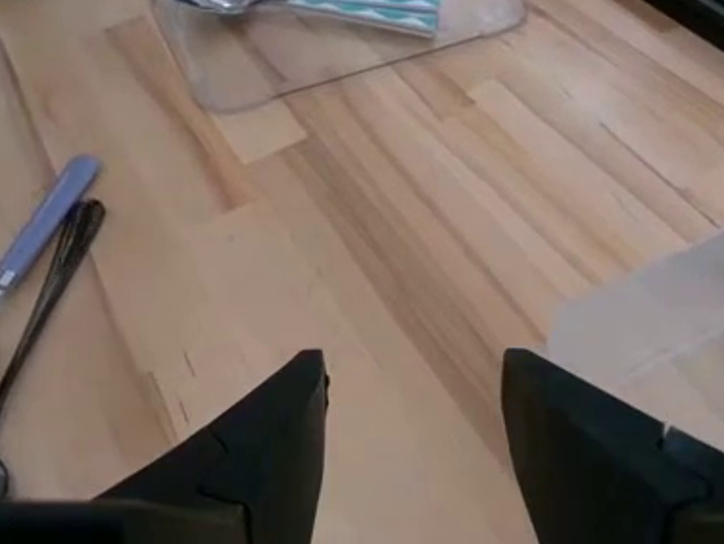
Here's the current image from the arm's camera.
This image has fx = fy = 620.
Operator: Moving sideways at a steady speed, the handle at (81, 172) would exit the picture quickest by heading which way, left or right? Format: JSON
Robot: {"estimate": "left"}
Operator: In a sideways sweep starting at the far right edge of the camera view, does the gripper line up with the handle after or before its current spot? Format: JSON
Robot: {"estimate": "after"}
